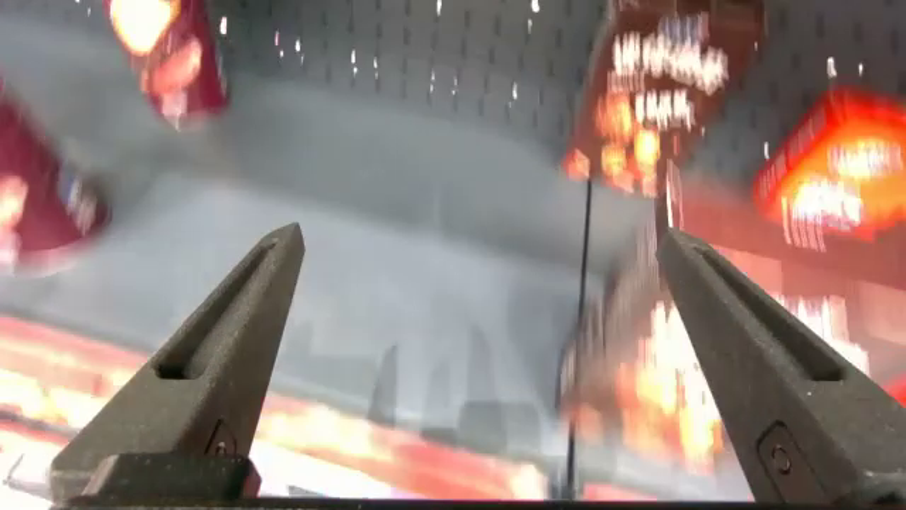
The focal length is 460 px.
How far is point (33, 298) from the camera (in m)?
0.284
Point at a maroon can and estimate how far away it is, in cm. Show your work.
Position in the image: (162, 27)
Edges: (133, 67), (215, 42)
Size in the image = √((215 − 133)² + (67 − 42)²) = 86 px
True size ≈ 6.6 cm
Distance from the camera = focal length × true size ÷ size in the image = 460 × 6.6 ÷ 86 = 35.3 cm
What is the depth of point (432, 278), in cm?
32.5
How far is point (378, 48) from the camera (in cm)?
43.8
